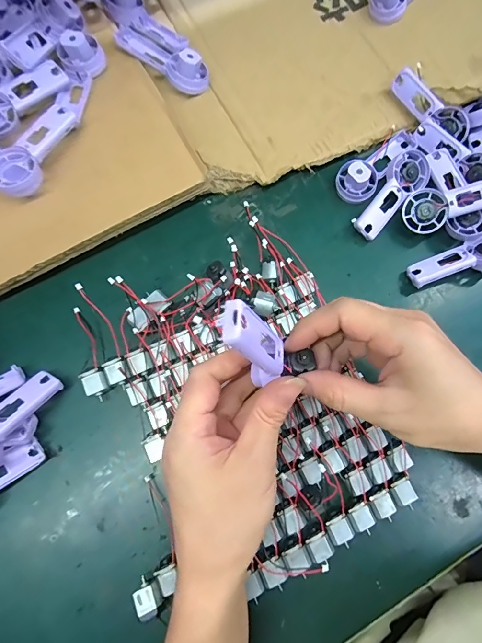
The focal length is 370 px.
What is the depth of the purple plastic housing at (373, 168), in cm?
36.8
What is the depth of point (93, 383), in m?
0.304
